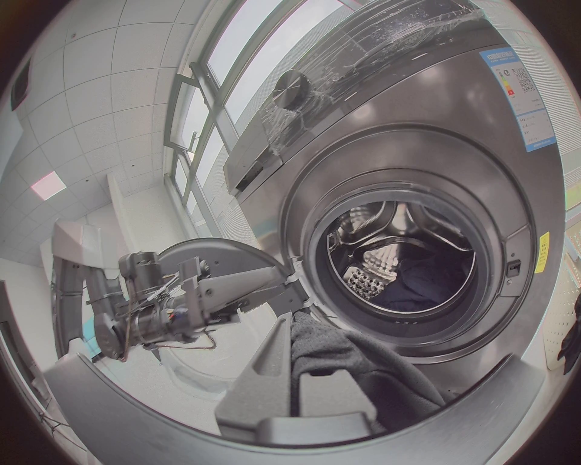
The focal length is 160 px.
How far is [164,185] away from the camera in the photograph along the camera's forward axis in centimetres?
311.0

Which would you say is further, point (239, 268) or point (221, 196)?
point (221, 196)

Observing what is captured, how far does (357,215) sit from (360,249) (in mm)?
135

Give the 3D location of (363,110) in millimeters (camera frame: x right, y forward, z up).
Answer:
(82, 139, 137)

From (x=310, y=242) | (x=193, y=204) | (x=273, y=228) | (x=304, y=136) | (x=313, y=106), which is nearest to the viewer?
(x=313, y=106)

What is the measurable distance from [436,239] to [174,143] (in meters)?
3.37

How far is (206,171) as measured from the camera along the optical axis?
2.06 meters

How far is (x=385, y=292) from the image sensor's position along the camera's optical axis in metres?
0.40

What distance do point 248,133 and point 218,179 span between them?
1933 mm

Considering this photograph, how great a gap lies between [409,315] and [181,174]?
3.77 m

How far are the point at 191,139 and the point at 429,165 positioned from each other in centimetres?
253.7

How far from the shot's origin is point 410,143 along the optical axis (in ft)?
0.43

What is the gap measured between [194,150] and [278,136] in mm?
2594

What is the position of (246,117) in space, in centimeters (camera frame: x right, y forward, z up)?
(-39.7, 120.0, 103.4)

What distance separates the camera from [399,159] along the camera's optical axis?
14.8 cm

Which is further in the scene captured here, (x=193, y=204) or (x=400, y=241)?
(x=193, y=204)

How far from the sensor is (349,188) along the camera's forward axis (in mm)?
206

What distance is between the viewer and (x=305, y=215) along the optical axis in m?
0.28

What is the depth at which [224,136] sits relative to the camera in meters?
1.27

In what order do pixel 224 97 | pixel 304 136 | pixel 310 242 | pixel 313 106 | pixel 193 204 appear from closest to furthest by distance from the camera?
pixel 313 106
pixel 304 136
pixel 310 242
pixel 224 97
pixel 193 204

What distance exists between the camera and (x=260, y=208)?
1.122 ft

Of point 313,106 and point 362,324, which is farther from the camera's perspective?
point 362,324

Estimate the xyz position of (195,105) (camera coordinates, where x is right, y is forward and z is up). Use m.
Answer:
(-1.281, 1.549, 1.715)
